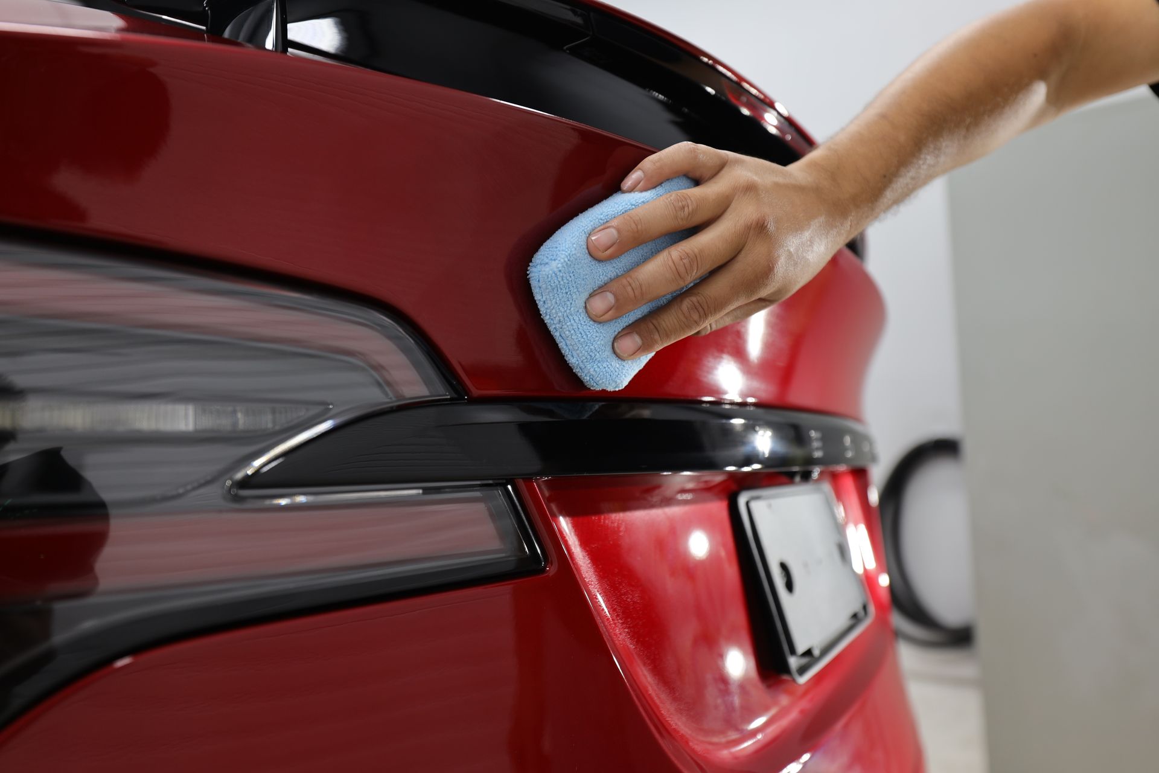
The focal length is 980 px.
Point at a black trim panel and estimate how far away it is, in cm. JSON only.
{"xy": [558, 443], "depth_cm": 65.4}
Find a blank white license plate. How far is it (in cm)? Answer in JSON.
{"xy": [804, 572], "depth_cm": 89.9}
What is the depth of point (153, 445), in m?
0.516
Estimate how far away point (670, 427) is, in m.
0.734
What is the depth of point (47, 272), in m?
0.501
